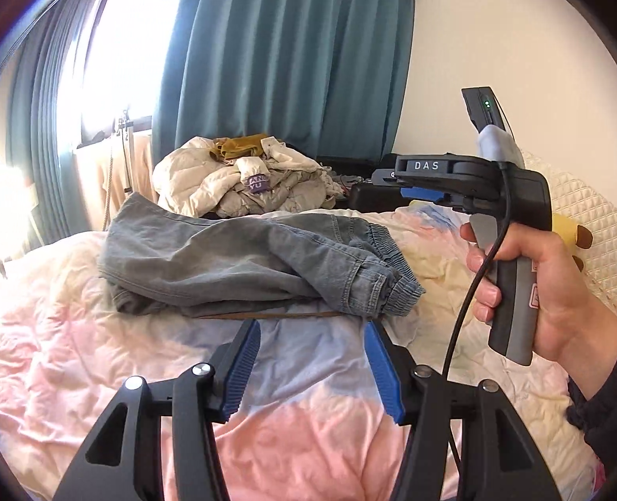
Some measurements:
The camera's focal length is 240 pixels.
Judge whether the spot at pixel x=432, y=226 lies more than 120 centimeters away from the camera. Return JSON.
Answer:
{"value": false}
